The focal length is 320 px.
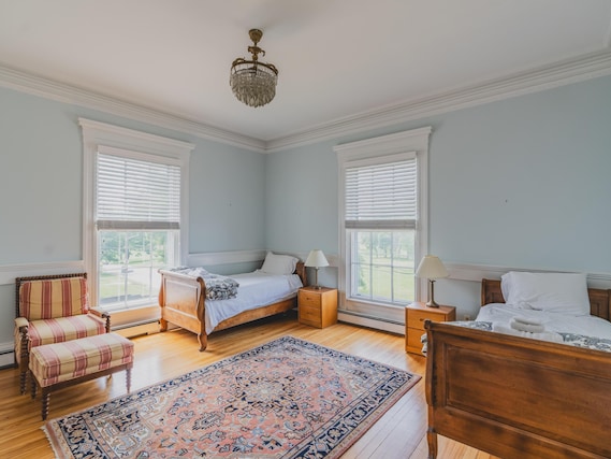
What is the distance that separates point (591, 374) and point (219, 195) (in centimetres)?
464

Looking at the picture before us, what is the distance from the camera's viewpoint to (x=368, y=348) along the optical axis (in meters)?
3.75

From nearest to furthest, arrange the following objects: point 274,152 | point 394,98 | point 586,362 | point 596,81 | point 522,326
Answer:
point 586,362 < point 522,326 < point 596,81 < point 394,98 < point 274,152

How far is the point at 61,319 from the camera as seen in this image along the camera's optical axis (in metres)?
3.13

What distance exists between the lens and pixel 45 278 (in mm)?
3339

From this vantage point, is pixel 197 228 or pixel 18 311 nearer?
pixel 18 311

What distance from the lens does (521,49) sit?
9.60 ft

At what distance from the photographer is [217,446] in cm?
204

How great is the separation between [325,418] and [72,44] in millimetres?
3705

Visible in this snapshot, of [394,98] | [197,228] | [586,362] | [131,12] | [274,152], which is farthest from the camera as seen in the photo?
[274,152]

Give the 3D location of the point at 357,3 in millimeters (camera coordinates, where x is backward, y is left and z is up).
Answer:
(-2305, -365, 1604)

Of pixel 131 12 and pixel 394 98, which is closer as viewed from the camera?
pixel 131 12

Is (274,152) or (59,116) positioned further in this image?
(274,152)

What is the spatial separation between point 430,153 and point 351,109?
118cm

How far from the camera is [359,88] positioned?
3713 millimetres

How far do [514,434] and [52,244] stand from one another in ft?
14.2

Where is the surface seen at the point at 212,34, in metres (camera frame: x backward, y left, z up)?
(-2.64, 0.77, 1.60)

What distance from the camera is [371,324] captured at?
4476 mm

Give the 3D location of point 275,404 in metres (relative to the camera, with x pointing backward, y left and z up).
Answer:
(-2.53, 0.24, -1.37)

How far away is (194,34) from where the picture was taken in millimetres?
2642

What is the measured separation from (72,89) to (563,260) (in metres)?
5.41

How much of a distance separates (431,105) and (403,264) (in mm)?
2018

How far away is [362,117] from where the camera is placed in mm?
4556
